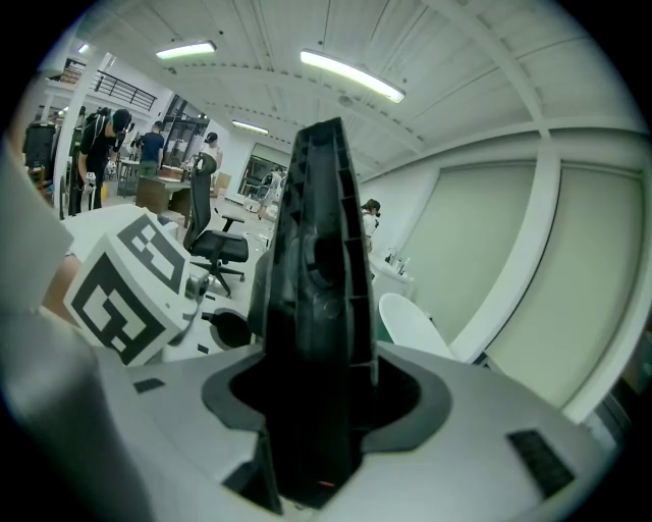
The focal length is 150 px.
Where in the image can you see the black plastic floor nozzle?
(318, 306)

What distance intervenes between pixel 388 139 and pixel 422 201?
1.44 metres

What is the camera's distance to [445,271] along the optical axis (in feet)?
4.76

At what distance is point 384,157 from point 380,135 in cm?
83.3

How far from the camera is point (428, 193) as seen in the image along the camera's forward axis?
204.0 centimetres

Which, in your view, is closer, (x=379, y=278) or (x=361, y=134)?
(x=379, y=278)

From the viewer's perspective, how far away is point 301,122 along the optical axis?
2.88m

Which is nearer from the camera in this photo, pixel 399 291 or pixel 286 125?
pixel 399 291

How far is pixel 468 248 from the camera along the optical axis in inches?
49.85

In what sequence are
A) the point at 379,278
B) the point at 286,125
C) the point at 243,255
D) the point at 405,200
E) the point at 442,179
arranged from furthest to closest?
1. the point at 286,125
2. the point at 405,200
3. the point at 442,179
4. the point at 379,278
5. the point at 243,255

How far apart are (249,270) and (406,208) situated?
8.449 feet

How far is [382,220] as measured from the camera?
2939 millimetres

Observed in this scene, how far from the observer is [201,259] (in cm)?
150.5

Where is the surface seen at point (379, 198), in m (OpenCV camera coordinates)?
(1.265, -1.558, 3.443)

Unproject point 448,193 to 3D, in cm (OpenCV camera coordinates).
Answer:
(168.8, -96.8, 170.0)

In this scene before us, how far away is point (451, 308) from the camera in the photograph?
1.24m

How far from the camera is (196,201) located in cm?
85.8

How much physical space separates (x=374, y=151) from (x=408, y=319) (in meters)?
3.57
